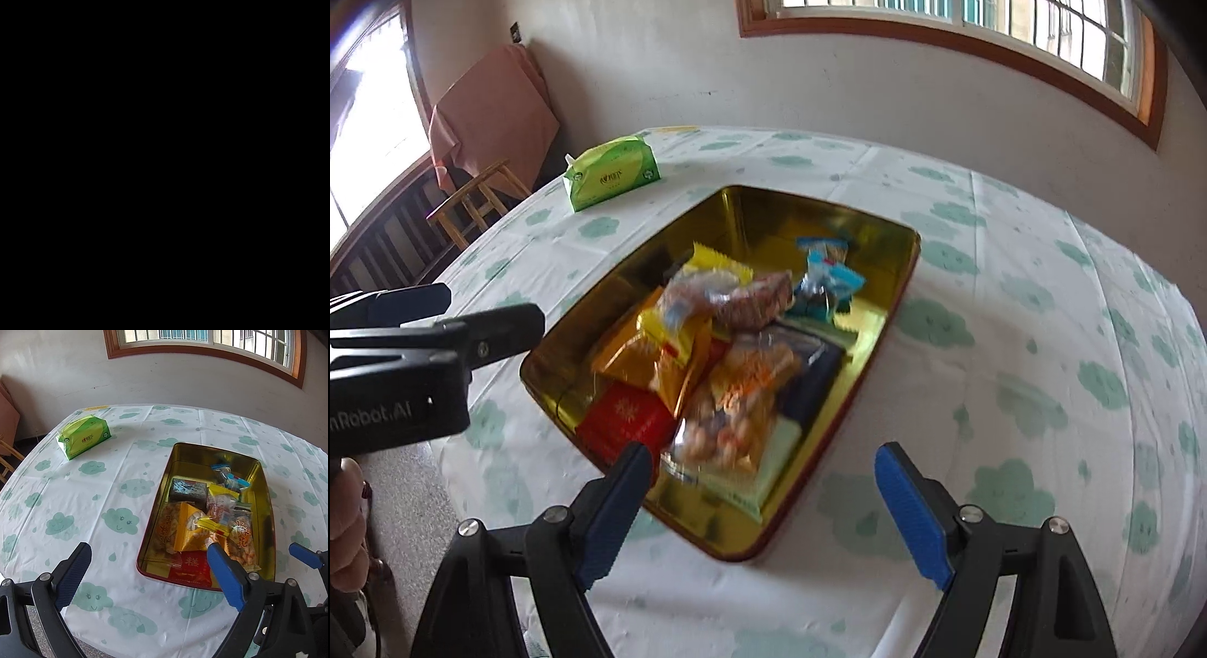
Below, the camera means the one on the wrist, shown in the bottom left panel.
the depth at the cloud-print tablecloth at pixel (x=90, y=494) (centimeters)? 27.2 centimeters
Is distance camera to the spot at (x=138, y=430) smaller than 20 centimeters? no
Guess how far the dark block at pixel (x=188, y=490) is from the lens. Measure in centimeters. 24.0 centimeters
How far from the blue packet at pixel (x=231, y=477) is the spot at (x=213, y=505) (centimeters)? 10.3 centimeters
